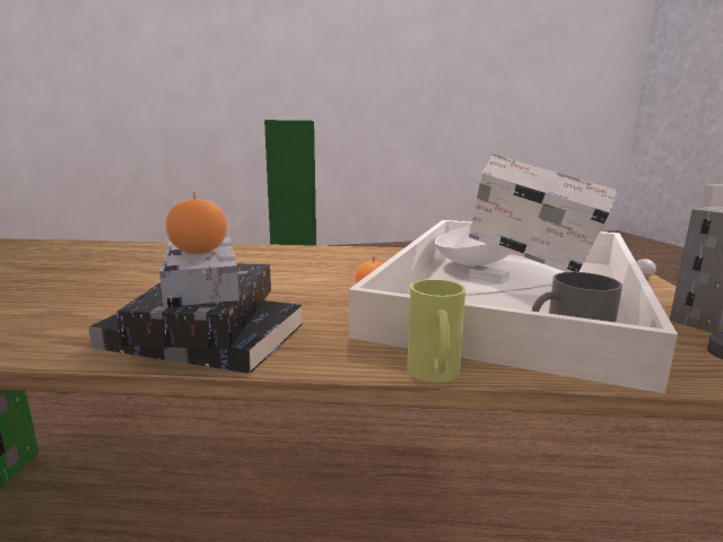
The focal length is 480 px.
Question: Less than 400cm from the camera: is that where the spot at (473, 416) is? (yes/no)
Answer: yes

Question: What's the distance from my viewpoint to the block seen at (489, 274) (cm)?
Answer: 95cm

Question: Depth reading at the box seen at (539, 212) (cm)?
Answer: 81cm

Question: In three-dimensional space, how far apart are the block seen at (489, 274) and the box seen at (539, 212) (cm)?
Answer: 18cm

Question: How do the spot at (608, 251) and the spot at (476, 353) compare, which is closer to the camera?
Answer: the spot at (476, 353)

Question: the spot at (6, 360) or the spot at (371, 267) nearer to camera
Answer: the spot at (6, 360)

